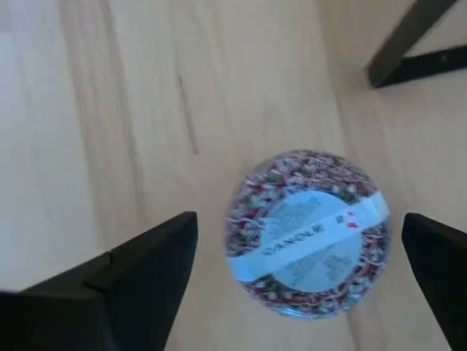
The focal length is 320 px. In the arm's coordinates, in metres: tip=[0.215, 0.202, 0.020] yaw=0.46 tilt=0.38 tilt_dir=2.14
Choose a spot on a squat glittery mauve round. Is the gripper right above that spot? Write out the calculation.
Squat glittery mauve round: at (307, 187)
Where the gripper would land: (305, 226)
Error right in the picture ~ 0.001 m
Error up in the picture ~ 0.013 m
Picture right, in the arm's axes = (cos(yaw), sin(yaw)) = (cos(0.46), sin(0.46)) = (0.896, 0.444)
Picture up, in the arm's axes = (-sin(yaw), cos(yaw)) = (-0.444, 0.896)
Move = error right * picture right + error up * picture up = 0.001 * (0.896, 0.444) + 0.013 * (-0.444, 0.896) = (-0.005, 0.012) m
Target = tip + move = (0.215, 0.202) + (-0.005, 0.012) = (0.210, 0.214) m
Distance to move = sqrt((-0.005)**2 + 0.012**2) = 0.013 m
Lined up (within 0.02 m)? 0.013 < 0.02, so yes
